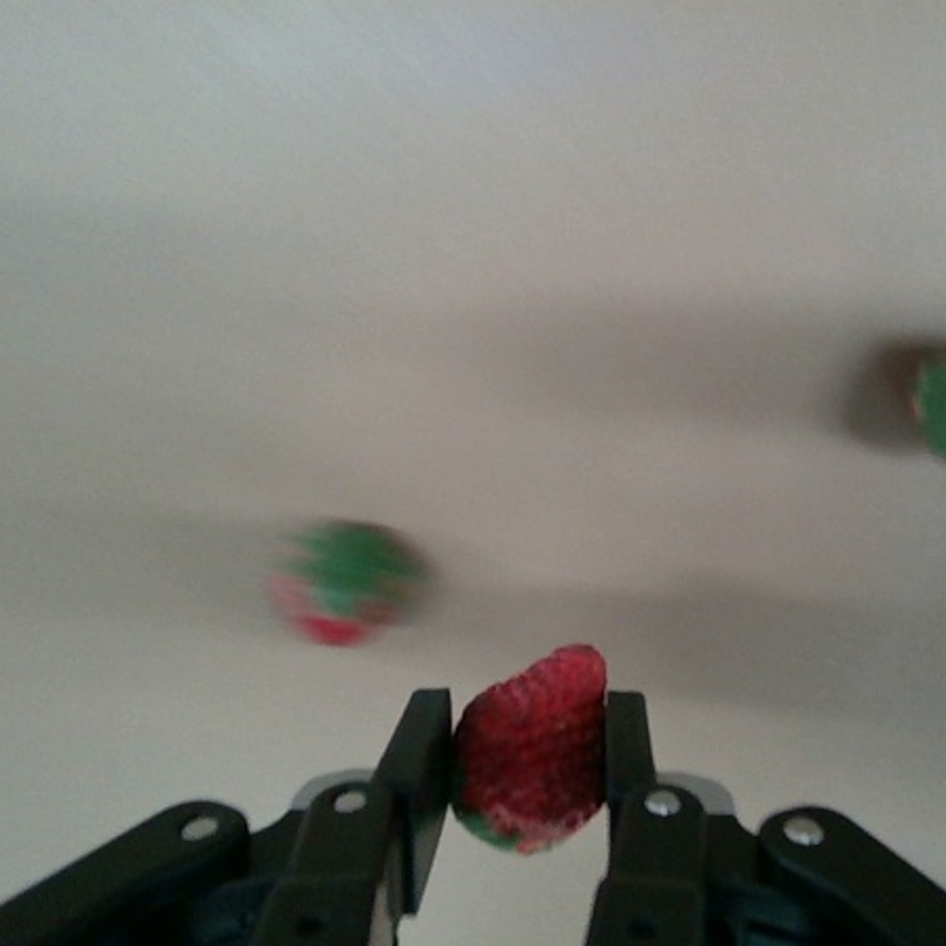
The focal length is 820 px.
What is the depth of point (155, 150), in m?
0.197
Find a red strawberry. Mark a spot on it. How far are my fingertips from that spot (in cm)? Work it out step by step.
Where the fingertips would meet: at (532, 740), depth: about 16.4 cm
Red strawberry: at (531, 733), depth: about 14.5 cm
Ahead = object depth - fingertip depth = 14.5 - 16.4 = -1.9 cm
Right of the fingertips: about 0.1 cm
Down from the fingertips: about -0.8 cm
Distance = sqrt(ahead^2 + right^2 + down^2) = sqrt((-1.9)^2 + 0.1^2 + (-0.8)^2) = 2.1 cm
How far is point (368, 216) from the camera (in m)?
0.201
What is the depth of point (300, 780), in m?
0.255
